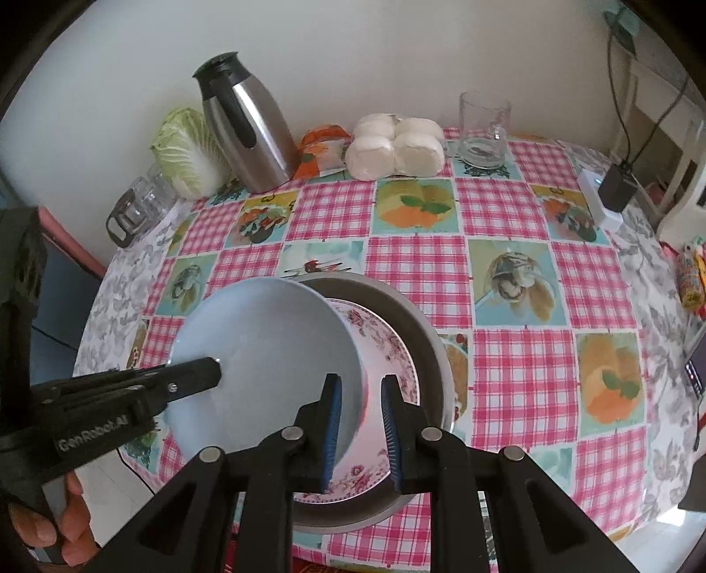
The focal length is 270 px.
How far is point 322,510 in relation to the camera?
0.167 meters

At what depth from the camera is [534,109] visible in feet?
1.160

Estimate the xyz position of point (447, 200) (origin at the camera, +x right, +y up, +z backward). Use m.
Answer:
(0.125, 0.151, -0.339)

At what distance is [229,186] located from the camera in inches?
19.44

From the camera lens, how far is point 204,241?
419 mm

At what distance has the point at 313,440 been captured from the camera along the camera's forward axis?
77 millimetres

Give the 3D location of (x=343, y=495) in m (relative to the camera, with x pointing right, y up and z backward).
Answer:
(-0.011, -0.142, -0.171)

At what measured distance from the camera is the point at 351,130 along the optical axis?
1.625 feet

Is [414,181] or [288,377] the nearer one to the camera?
[288,377]

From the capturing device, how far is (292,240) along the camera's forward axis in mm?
367

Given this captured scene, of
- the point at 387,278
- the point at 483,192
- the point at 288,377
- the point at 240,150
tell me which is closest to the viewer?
the point at 288,377

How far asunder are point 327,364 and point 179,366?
0.086 metres

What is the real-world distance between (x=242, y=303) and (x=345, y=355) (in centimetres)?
7.4

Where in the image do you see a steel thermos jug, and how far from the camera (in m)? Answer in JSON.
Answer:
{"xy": [247, 128], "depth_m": 0.293}

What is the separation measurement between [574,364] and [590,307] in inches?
3.12

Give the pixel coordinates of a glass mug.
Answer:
[483,128]

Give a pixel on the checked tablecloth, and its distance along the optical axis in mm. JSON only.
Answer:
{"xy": [508, 375], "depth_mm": 234}

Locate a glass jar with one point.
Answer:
(137, 212)

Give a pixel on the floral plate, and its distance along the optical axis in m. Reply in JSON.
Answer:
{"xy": [380, 353], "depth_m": 0.230}

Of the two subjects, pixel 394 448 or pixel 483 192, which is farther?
pixel 483 192

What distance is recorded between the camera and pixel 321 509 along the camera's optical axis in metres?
0.167

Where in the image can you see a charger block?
(613, 190)

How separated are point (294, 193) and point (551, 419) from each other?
482 millimetres
